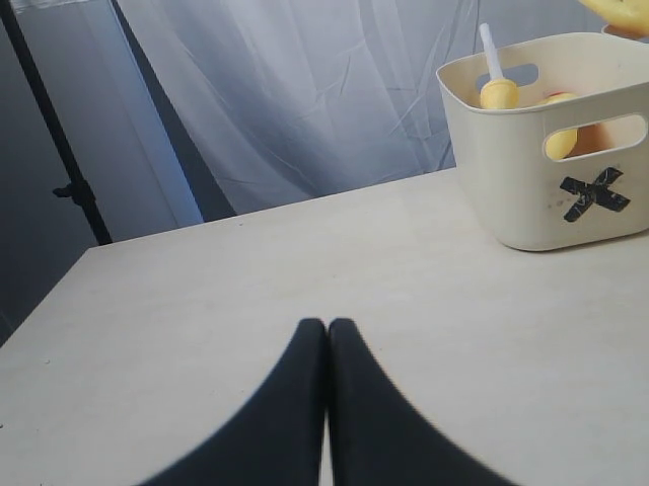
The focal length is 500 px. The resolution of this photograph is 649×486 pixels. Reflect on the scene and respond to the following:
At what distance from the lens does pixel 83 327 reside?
555mm

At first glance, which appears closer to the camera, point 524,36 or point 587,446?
point 587,446

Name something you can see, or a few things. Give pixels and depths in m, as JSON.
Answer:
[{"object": "pale curtain", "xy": [305, 91], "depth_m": 0.827}, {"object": "pale table", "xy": [255, 263], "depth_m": 0.584}]

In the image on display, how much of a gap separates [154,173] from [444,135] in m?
0.593

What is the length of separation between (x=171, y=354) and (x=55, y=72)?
65.3cm

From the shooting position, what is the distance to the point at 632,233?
1.454 ft

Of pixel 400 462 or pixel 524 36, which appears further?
pixel 524 36

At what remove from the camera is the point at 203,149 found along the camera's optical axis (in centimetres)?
95.1

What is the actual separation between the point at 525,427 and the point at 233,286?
0.331 m

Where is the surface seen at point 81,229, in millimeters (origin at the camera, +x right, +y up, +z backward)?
(-495, -19, -1031)

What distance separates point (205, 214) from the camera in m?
1.044

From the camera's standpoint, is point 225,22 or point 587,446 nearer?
point 587,446

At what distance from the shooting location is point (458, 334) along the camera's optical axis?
1.297ft

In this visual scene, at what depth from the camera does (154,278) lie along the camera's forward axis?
0.615 meters

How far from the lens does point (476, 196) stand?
1.644 ft

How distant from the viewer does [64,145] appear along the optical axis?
0.795m

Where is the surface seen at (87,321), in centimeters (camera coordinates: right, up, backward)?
(-26.4, -11.3, -56.3)

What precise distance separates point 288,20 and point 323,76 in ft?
0.323
